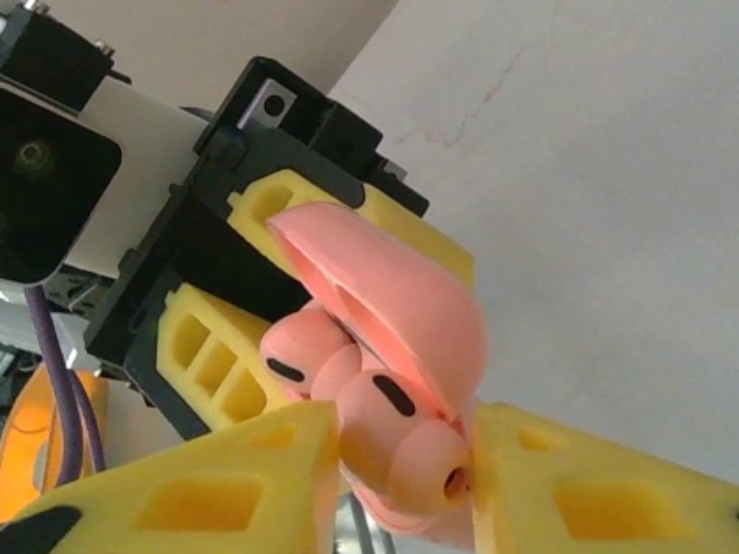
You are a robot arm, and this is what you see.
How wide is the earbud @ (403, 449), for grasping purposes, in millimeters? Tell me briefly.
14 millimeters wide.

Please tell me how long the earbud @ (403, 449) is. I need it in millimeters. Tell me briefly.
It's about 23 millimeters long.

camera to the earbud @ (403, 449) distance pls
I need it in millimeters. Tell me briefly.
Close to 95 millimeters.

